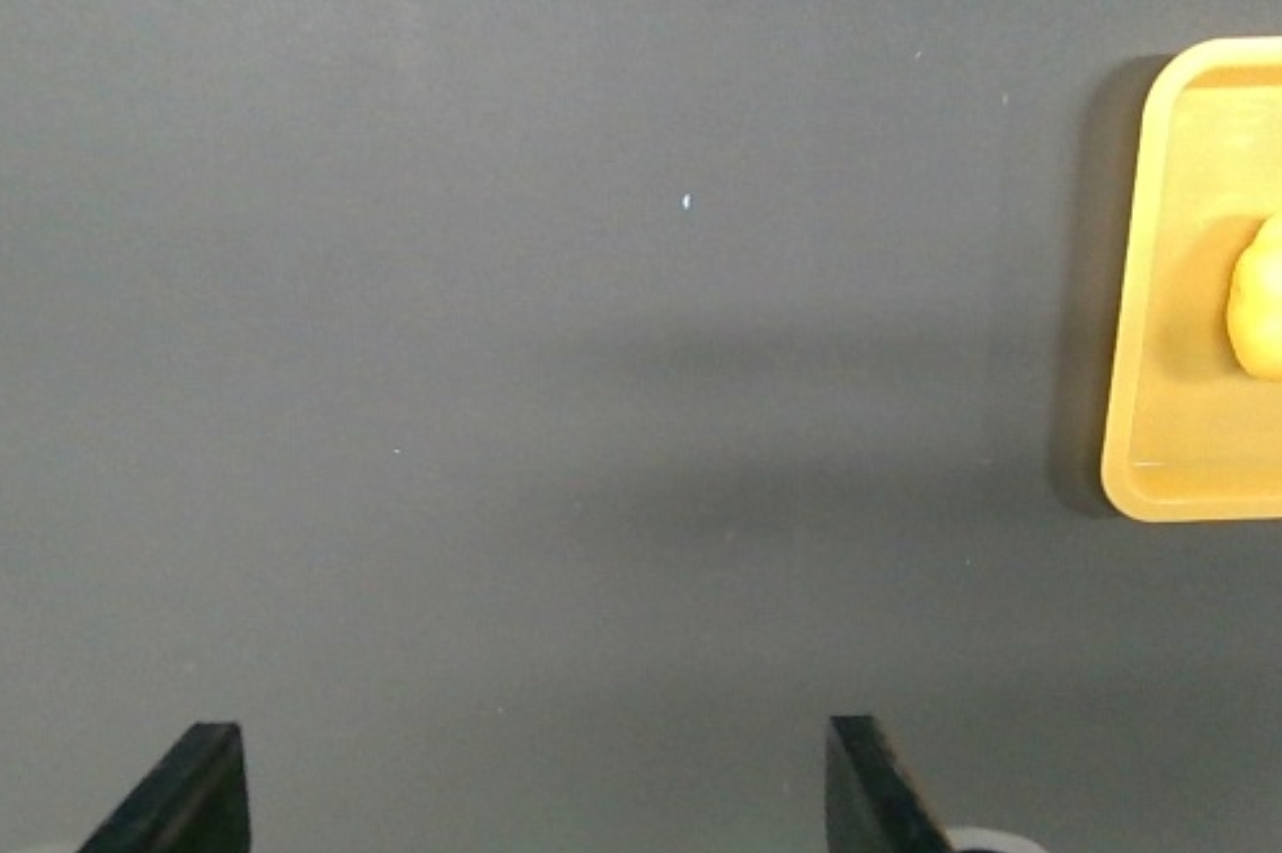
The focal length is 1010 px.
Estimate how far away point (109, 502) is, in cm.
59.6
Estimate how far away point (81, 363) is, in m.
0.57
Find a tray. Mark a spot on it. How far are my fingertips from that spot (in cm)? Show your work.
Where the fingertips would meet: pixel (539, 785), depth ~ 16.4 cm
Tray: pixel (1141, 290), depth ~ 54.2 cm
Forward = object depth - fingertip depth = 54.2 - 16.4 = 37.8 cm
Right of the fingertips ~ 30.4 cm
Down from the fingertips ~ -12.5 cm
Total distance = sqrt(forward**2 + right**2 + down**2) = sqrt(37.8**2 + 30.4**2 + (-12.5)**2) = 50.1 cm
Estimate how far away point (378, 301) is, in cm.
56.3
